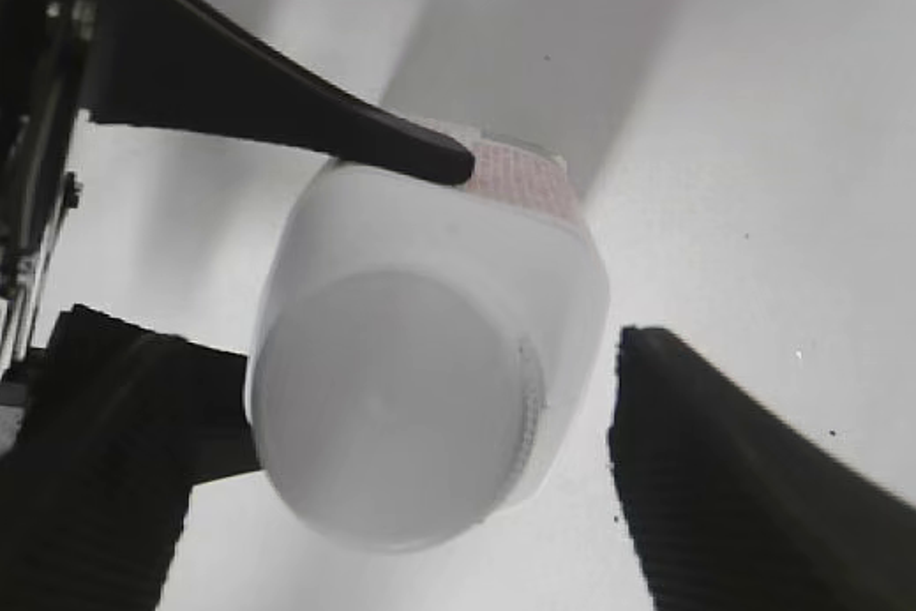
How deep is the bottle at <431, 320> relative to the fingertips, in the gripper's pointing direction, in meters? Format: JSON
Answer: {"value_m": 0.006}
